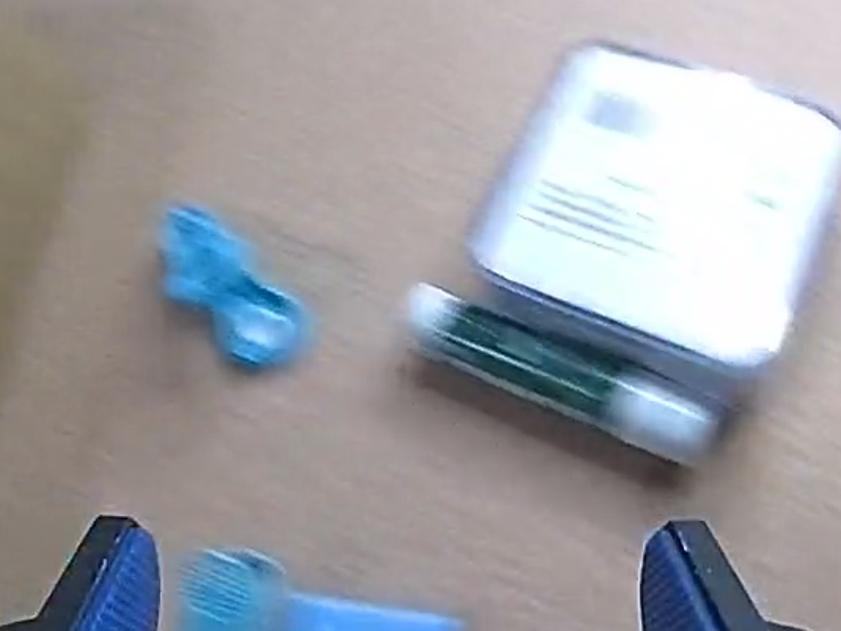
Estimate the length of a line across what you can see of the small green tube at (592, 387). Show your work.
Actual span ≈ 7.3 cm
Edges: (407, 308), (710, 439)
Span in the image = √((710 − 407)² + (439 − 308)²) = 330 px
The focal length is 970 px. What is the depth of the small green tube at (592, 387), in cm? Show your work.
Depth = focal length × actual span ÷ span in the image = 970 × 7.3 ÷ 330 = 21.5 cm
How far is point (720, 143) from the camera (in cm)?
20.6
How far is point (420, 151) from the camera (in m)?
0.26
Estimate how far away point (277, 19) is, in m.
0.30
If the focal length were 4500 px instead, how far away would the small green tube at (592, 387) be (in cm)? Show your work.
Depth = focal length × actual span ÷ span in the image = 4500 × 7.3 ÷ 330 = 99.5 cm
